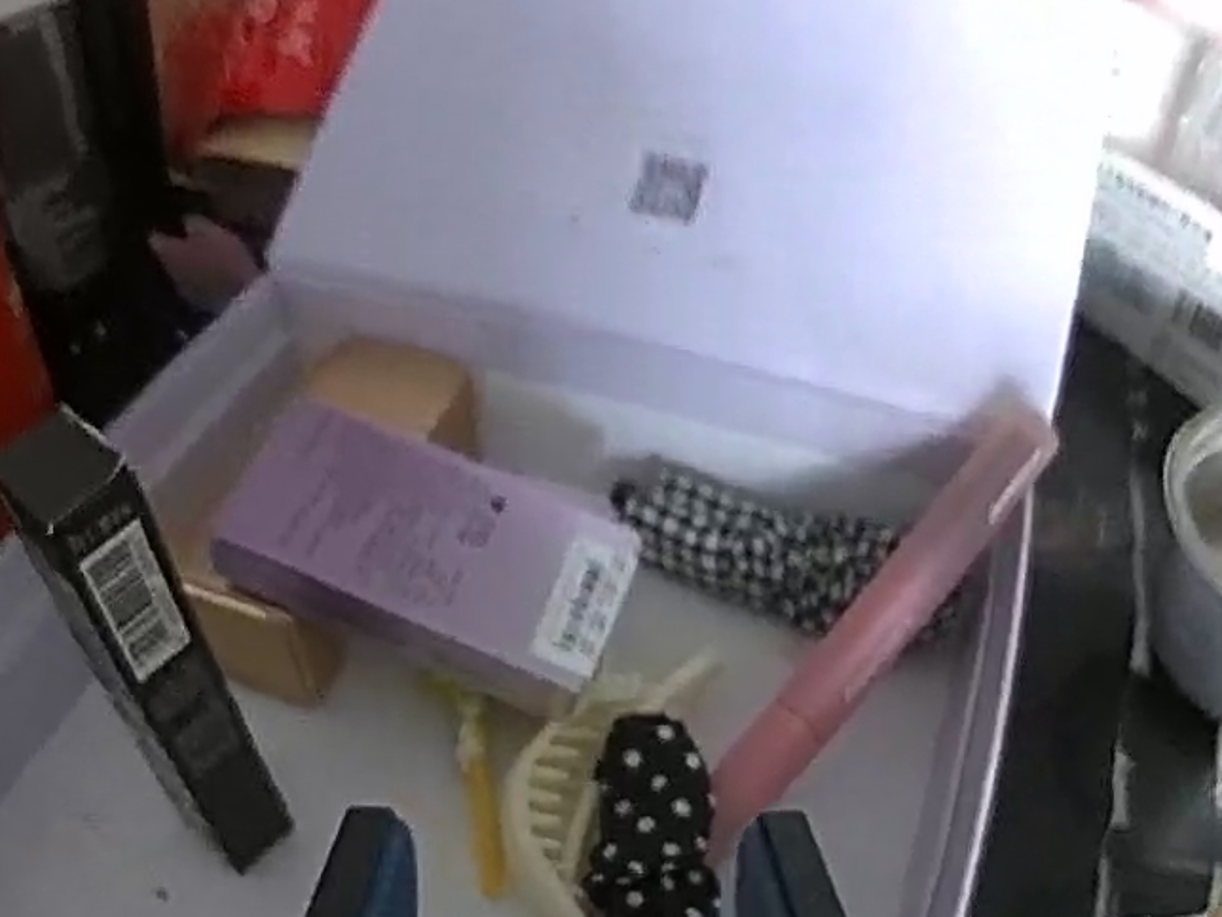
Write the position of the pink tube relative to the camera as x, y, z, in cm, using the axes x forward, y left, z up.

(25.2, -6.9, -1.6)

